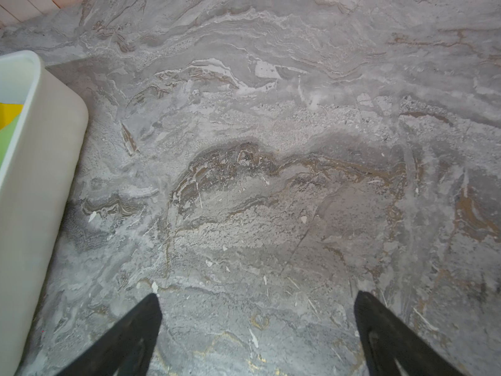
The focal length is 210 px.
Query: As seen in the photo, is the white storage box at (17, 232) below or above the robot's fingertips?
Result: Above
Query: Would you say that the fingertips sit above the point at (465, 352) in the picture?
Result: Yes
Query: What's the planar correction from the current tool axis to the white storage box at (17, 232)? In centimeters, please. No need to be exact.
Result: Left: 23 cm, down: 4 cm
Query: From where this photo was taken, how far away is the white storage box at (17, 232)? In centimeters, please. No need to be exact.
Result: 20 cm
